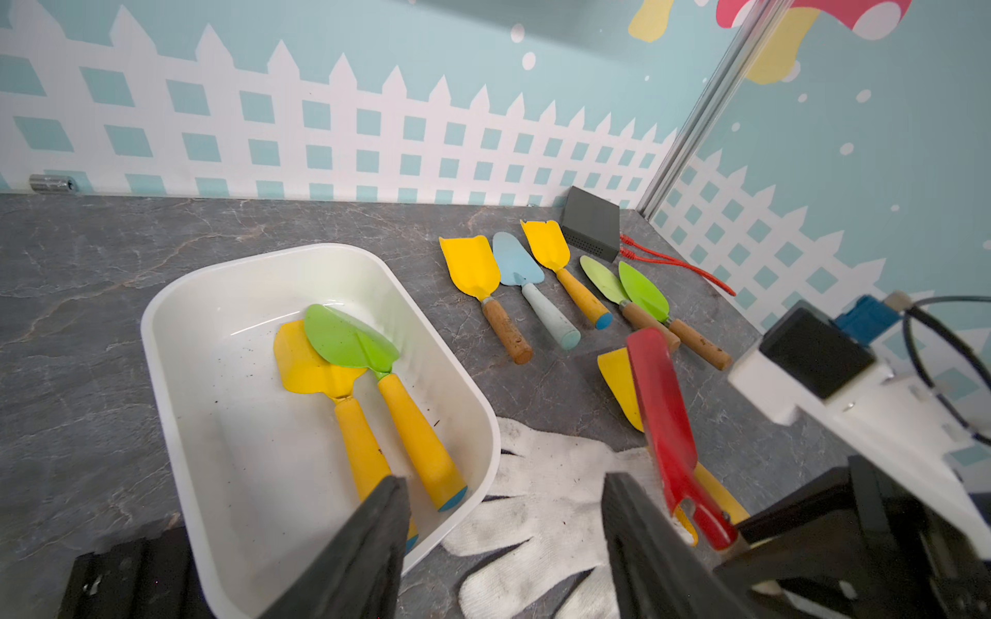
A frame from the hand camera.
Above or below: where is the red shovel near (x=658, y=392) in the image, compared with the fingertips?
above
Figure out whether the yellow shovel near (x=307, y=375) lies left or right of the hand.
left
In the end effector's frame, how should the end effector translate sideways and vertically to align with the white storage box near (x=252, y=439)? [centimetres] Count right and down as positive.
(-17.9, +10.9)
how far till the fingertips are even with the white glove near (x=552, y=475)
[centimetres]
13.5
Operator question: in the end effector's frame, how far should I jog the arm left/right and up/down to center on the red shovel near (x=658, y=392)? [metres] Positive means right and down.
(+0.091, +0.047)
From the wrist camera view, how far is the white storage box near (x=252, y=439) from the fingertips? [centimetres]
24.0
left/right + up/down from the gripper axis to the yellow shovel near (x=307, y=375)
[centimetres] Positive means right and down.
(-14.6, +7.8)
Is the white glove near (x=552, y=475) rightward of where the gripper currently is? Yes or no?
yes
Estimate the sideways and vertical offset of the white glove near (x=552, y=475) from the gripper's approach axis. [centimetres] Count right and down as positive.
(+4.4, +16.8)
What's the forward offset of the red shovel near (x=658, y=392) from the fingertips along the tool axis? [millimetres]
93
